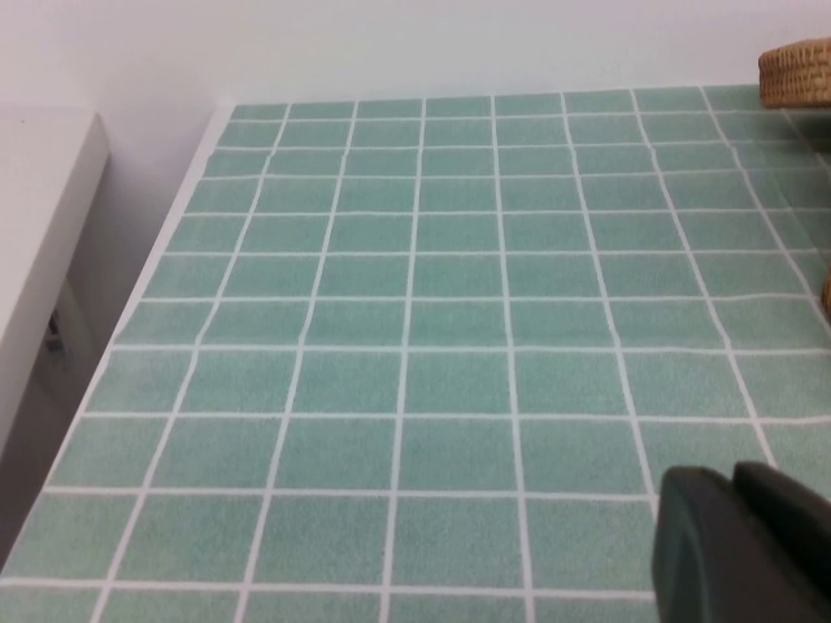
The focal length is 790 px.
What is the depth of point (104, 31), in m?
0.605
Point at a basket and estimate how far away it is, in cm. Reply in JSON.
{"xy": [795, 72], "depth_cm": 49.0}
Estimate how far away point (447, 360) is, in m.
0.405
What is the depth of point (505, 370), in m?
0.398
